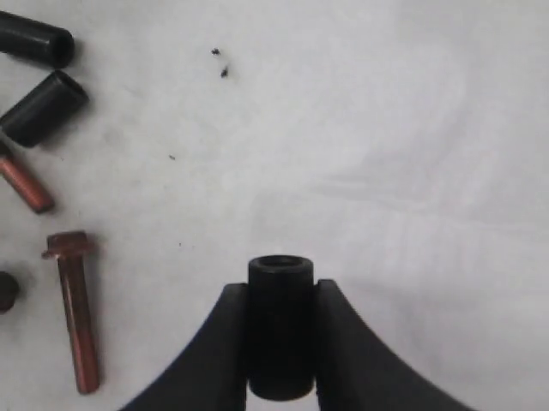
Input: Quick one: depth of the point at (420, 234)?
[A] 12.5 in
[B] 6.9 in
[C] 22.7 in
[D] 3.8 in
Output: B
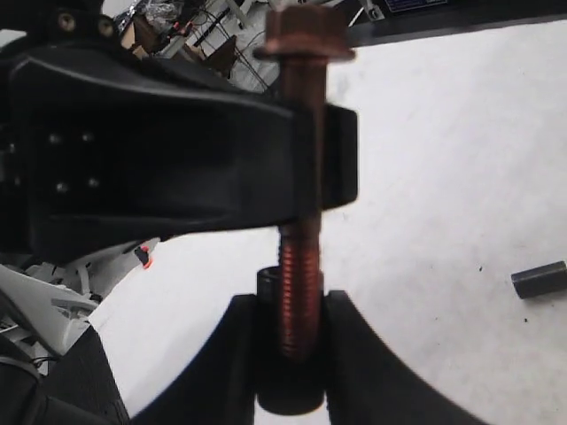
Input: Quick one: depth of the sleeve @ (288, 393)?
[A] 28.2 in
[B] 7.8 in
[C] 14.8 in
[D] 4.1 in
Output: D
